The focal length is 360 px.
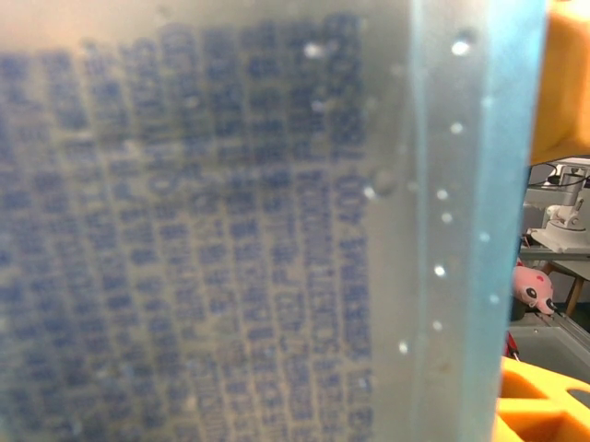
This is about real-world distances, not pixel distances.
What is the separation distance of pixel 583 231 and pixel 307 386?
103.8 centimetres

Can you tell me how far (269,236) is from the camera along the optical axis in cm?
4.6

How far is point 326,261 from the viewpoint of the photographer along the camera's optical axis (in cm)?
4.8

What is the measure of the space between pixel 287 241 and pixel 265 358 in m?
0.017

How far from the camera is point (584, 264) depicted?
2.794ft

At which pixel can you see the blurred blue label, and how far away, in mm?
[231,231], 46 mm

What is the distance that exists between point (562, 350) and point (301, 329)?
3.086 ft

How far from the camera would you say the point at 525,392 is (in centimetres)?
6.2

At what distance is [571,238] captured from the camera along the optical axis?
33.02 inches

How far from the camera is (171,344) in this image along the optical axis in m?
0.048

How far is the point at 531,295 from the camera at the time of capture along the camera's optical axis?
0.849m

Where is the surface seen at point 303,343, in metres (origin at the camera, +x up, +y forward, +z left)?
(-0.018, 0.050, -0.002)

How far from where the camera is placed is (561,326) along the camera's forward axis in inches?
32.18

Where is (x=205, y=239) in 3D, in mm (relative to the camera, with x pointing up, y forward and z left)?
(-3, 46, 11)
